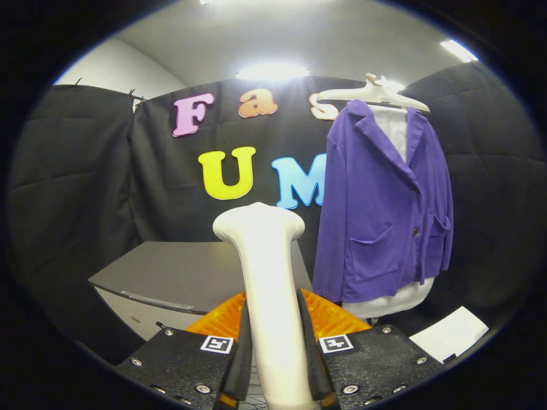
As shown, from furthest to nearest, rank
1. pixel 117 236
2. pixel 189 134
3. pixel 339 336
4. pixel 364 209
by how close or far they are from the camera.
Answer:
pixel 189 134 → pixel 117 236 → pixel 364 209 → pixel 339 336

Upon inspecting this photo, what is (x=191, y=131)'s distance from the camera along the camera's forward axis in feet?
2.951

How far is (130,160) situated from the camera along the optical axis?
813 mm

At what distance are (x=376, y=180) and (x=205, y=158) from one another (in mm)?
833

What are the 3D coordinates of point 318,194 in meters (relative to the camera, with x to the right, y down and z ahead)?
(0.242, -0.066, 0.978)

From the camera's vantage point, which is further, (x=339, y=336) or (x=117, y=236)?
(x=117, y=236)

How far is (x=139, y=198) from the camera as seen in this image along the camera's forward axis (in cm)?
85.8

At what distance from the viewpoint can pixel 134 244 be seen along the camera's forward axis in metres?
0.813

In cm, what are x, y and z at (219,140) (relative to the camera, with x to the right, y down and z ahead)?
(-29.5, -40.1, 93.2)

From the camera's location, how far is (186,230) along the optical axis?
92.8cm

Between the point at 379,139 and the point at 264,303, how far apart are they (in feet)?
1.422

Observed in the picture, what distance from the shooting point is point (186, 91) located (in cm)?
87.1

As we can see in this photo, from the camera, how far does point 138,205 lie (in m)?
0.855

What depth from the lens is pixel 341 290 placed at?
1.401 ft

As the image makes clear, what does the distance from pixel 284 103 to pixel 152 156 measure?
832mm

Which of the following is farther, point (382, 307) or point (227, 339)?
point (382, 307)

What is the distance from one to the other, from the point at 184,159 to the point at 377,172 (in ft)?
3.003

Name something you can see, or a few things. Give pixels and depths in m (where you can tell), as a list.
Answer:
- purple jacket (382, 211): 0.386 m
- white garment steamer (266, 267)
- grey table (174, 273): 0.332 m
- white hanger (374, 94)
- white sheet (450, 333)
